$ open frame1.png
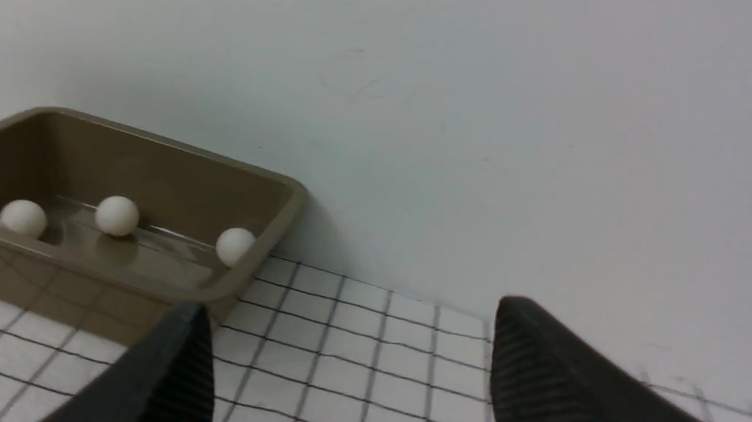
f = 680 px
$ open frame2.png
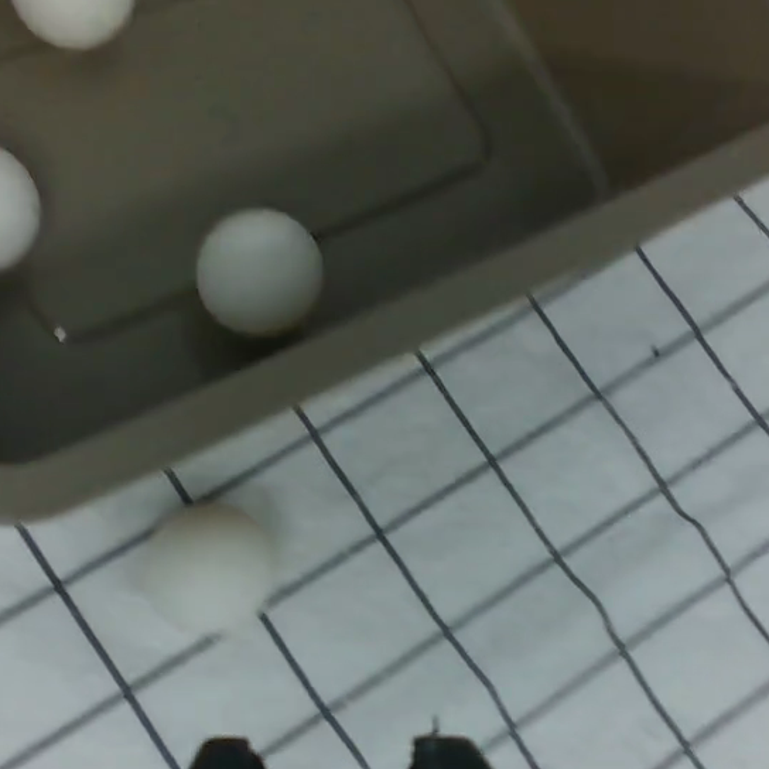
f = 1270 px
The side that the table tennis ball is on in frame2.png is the left.
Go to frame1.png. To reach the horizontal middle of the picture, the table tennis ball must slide right.
